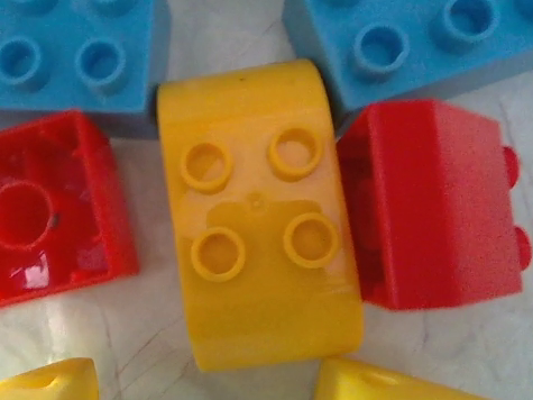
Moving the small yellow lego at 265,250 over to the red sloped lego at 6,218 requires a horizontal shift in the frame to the left.
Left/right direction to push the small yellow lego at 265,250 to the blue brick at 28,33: left.
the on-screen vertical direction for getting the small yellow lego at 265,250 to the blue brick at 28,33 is up
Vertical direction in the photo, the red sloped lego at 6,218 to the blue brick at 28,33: up.
